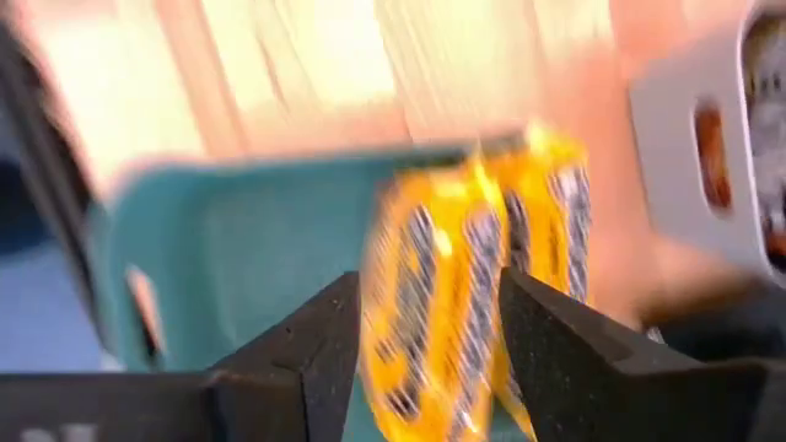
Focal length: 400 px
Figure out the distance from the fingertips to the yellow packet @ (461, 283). 63mm from the fingertips.
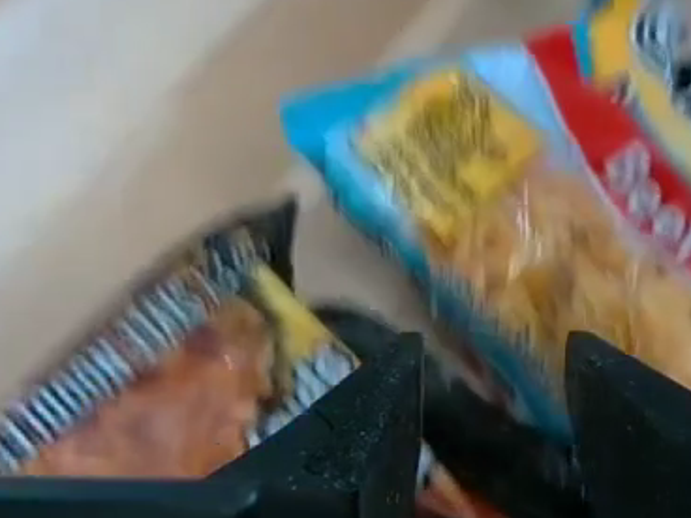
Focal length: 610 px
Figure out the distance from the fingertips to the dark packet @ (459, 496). 28mm from the fingertips.
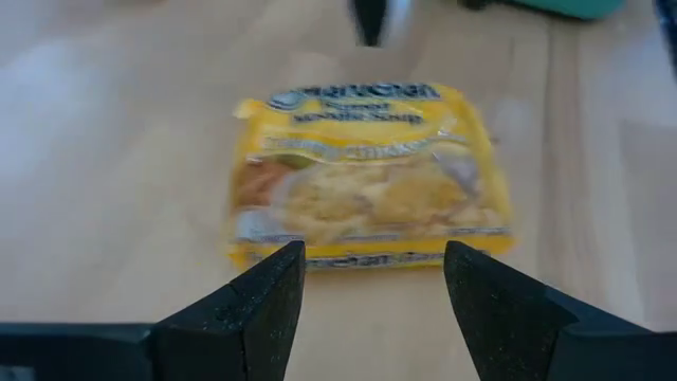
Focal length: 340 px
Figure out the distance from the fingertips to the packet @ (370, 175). 59mm from the fingertips.
